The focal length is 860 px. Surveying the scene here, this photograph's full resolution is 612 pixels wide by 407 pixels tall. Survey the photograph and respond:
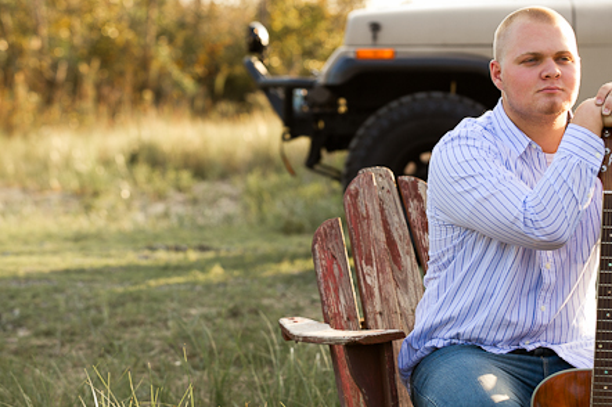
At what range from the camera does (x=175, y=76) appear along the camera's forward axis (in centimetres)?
2143

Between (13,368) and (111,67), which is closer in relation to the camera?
(13,368)

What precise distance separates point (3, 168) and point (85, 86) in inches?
182

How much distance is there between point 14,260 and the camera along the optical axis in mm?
6180

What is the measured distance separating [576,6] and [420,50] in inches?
41.4

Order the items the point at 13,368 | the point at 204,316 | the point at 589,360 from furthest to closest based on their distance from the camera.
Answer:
1. the point at 204,316
2. the point at 13,368
3. the point at 589,360

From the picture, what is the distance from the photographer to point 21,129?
41.5ft

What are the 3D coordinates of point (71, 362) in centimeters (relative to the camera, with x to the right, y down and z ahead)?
(-99, 67, 377)

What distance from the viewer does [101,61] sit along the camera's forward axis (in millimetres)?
20327

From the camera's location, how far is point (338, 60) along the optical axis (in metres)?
5.80

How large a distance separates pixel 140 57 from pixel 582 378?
1964 centimetres

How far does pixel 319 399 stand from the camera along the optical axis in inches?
117

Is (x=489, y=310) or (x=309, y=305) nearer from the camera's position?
(x=489, y=310)

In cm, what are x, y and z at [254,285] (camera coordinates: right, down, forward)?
(-30, 49, 515)

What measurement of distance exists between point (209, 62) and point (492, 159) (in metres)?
21.8

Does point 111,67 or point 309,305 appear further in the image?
point 111,67

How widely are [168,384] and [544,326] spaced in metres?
1.67

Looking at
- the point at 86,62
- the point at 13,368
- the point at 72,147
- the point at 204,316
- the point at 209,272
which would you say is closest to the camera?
the point at 13,368

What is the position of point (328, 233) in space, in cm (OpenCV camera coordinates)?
(7, 9, 268)

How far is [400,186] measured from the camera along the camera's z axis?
2921mm

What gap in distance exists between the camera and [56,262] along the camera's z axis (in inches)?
242

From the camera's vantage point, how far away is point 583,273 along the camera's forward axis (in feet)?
7.14

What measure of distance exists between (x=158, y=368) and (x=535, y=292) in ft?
6.48
